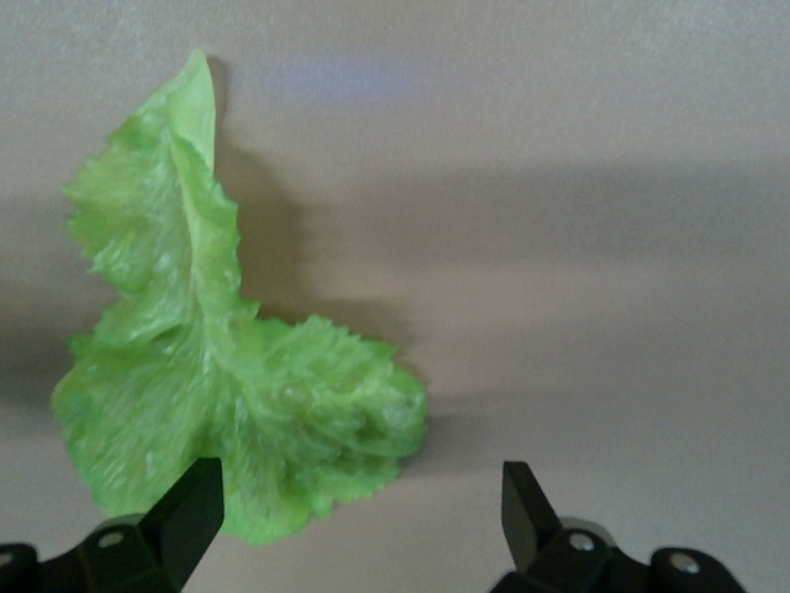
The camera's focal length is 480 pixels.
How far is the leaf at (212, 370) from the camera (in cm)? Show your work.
Real size ≈ 14.7 cm
Edge pixels: (79, 171), (311, 519)
Apparent size = √((311 - 79)² + (519 - 171)²) = 418 px
Depth = focal length · real size / apparent size = 480 · 14.7 / 418 = 16.9 cm
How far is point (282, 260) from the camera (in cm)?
16.0
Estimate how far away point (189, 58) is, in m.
0.14
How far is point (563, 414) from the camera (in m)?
0.18
